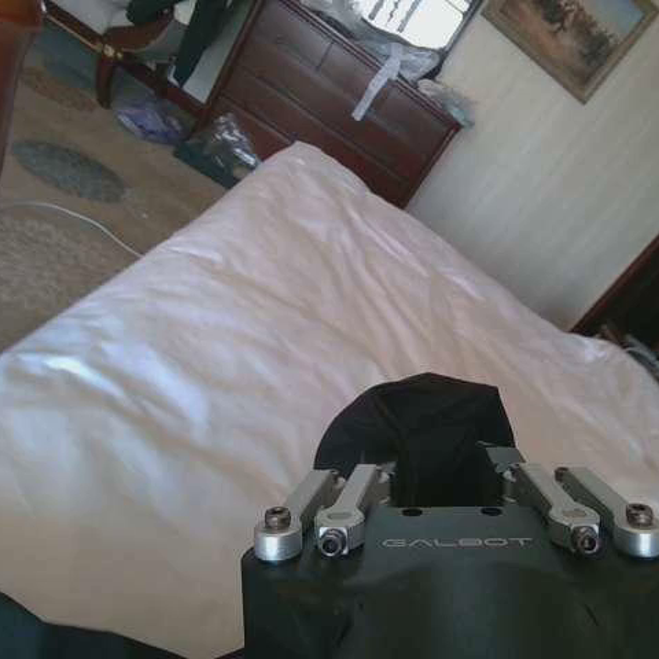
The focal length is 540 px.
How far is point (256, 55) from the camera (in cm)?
268.6
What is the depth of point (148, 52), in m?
2.501
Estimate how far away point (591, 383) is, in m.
1.483
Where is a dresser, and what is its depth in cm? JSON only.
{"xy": [331, 113], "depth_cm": 279.7}
